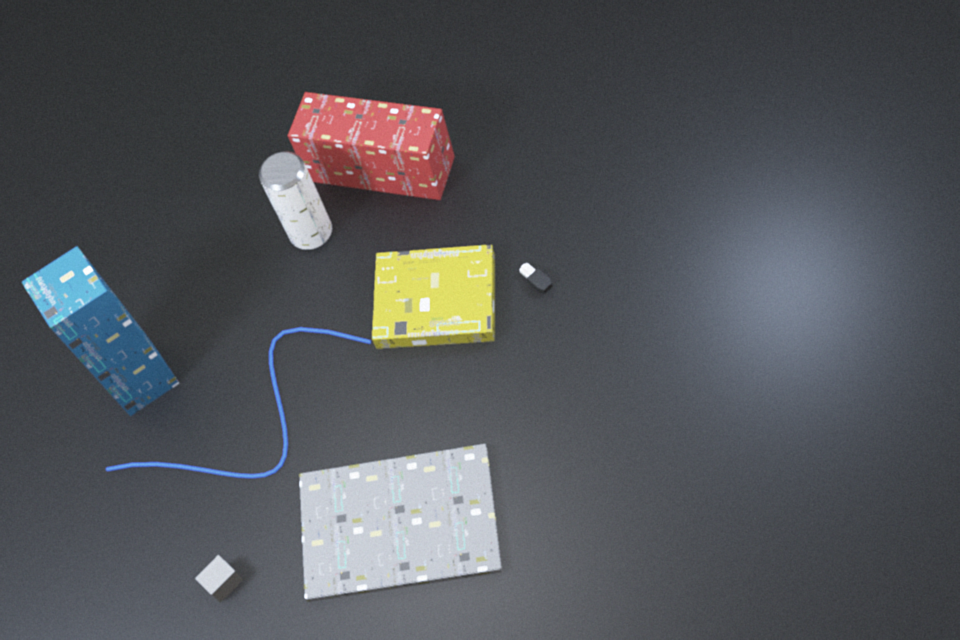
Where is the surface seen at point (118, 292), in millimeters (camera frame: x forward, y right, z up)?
(1590, -437, 33)

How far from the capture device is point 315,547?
1.38m

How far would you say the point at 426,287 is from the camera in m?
1.50

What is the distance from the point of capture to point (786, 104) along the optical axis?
1.58 m

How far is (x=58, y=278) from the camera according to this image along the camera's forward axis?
1345mm

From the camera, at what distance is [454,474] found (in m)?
1.40

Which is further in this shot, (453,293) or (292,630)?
(453,293)

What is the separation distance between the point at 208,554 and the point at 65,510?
18.1 centimetres

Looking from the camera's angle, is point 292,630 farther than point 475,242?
No

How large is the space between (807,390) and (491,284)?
367 millimetres

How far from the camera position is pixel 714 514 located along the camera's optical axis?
1.35m

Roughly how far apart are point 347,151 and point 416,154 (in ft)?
0.29

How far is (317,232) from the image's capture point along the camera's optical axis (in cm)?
155.3

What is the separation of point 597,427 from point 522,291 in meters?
0.19

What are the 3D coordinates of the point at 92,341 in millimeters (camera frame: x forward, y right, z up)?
(1372, -404, -22)

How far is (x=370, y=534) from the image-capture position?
4.529 feet

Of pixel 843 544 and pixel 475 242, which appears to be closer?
pixel 843 544
